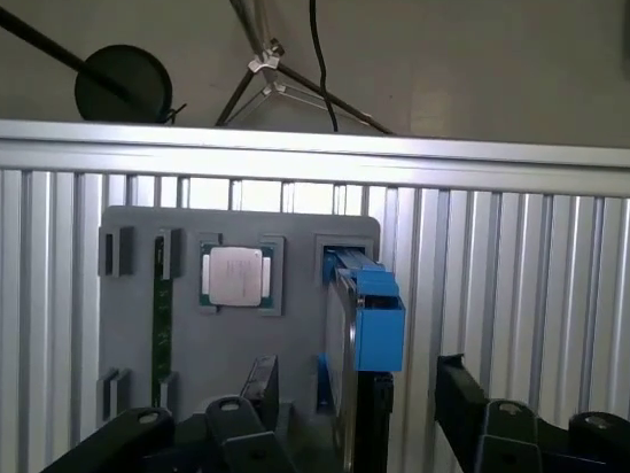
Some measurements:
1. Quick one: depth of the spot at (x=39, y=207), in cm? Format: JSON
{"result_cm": 34}
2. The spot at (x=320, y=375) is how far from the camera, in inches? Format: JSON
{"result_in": 13}
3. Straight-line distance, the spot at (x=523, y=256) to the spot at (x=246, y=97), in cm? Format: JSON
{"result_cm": 88}
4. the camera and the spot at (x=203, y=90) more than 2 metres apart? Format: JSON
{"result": false}
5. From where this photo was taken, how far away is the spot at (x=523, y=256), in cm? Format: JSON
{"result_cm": 35}
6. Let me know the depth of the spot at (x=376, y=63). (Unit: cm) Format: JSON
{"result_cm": 115}
